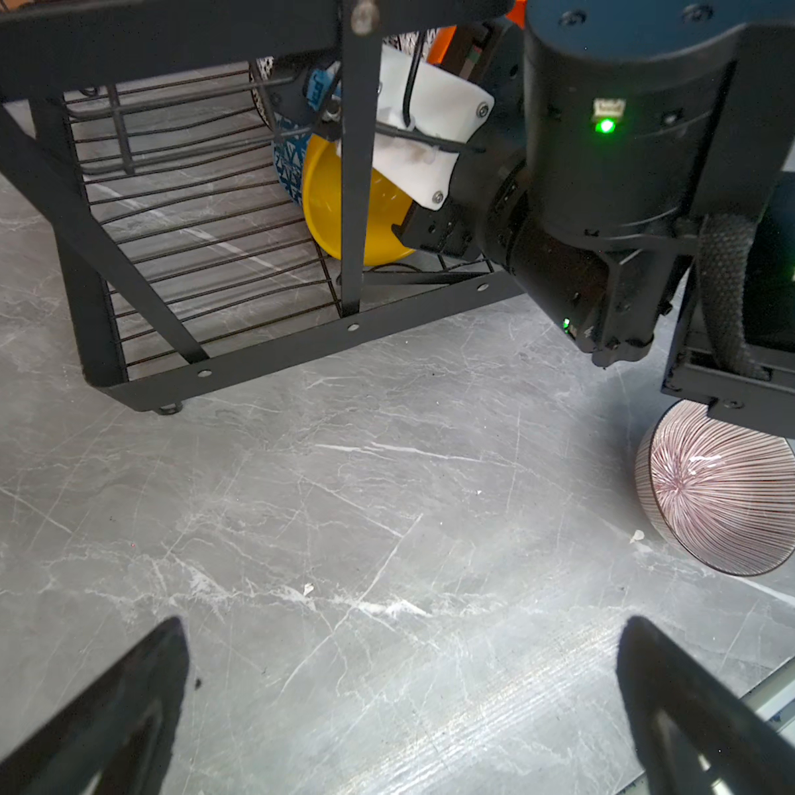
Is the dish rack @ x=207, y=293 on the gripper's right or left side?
left
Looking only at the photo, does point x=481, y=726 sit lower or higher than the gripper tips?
lower
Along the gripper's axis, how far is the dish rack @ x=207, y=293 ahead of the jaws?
0.273 m
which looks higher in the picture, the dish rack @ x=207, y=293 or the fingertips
the dish rack @ x=207, y=293
